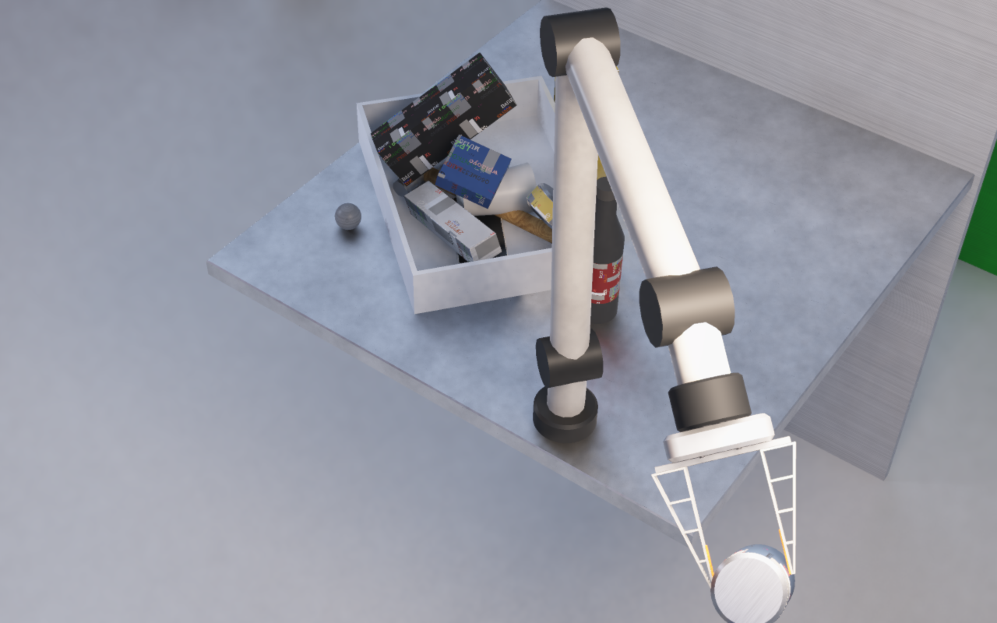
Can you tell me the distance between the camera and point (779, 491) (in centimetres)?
282.9

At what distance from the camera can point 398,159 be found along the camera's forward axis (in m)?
2.20

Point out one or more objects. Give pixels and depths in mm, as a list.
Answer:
- box (473, 171): 2148 mm

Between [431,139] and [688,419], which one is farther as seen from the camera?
[431,139]

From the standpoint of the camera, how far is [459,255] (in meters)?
2.15

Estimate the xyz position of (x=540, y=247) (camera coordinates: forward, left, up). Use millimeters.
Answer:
(2175, -63, 95)

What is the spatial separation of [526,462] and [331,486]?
380mm

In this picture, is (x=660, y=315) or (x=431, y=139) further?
(x=431, y=139)

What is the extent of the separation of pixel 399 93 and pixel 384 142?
1531mm

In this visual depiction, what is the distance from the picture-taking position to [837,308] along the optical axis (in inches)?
82.59

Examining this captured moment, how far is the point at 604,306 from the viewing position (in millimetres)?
2046

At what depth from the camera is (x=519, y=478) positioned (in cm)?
284.1

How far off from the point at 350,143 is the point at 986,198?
146.6cm

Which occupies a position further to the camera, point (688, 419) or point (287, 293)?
point (287, 293)

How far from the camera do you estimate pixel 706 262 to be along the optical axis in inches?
85.12

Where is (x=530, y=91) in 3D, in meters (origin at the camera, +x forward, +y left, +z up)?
(2.360, -0.050, 0.352)

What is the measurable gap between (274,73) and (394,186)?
1613mm

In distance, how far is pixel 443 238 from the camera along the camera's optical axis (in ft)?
7.04
